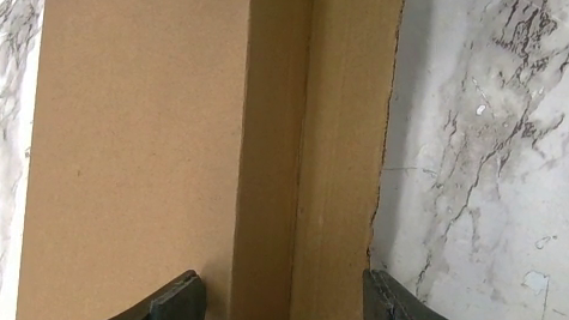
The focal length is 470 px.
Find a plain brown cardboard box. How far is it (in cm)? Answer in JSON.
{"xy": [215, 72], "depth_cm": 15.1}
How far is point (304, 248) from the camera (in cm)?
17.7
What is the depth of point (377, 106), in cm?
16.8
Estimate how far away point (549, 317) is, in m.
0.157
